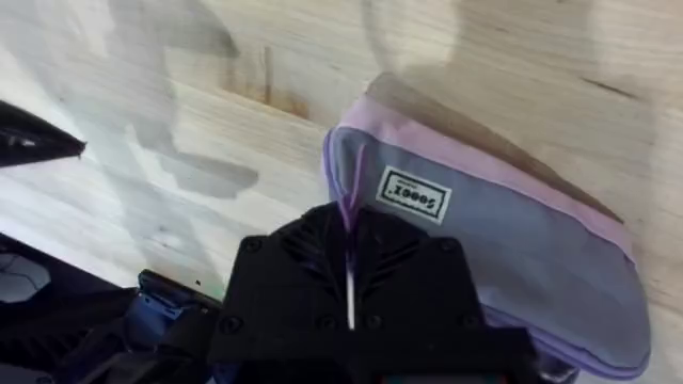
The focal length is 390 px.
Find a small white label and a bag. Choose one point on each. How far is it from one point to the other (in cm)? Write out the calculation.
Small white label: at (409, 192), depth: about 21.9 cm
Bag: at (546, 246), depth: about 21.8 cm
Offset across the image: about 8.3 cm
Depth offset = 21.9 - 21.8 = 0.1 cm
Total distance = sqrt(offset across the image^2 + depth offset^2) = sqrt(8.3^2 + 0.1^2) = 8.3 cm
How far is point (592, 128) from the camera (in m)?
0.239
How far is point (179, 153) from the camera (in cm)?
36.6
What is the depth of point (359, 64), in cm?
26.4
